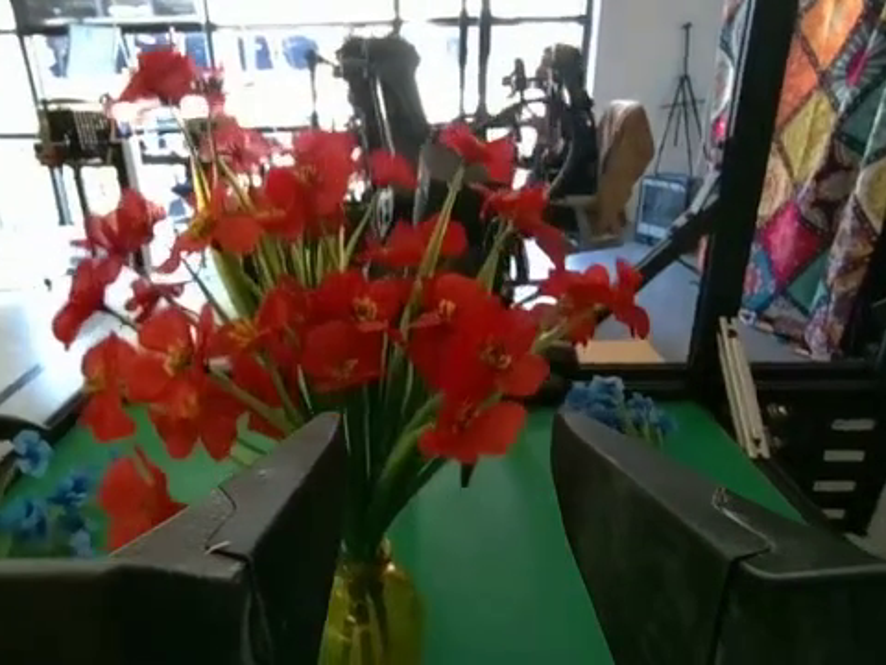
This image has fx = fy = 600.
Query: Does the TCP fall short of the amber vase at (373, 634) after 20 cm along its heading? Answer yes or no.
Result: no
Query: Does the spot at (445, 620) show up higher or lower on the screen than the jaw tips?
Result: The spot at (445, 620) is lower in the picture.
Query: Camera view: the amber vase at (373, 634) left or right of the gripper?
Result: Left, no doubt.
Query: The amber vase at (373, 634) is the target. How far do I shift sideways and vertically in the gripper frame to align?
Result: The gripper should go 2.1 cm left and 18.6 cm down.
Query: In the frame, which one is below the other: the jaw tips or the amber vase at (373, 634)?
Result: The amber vase at (373, 634) appears below the jaw tips in the frame.
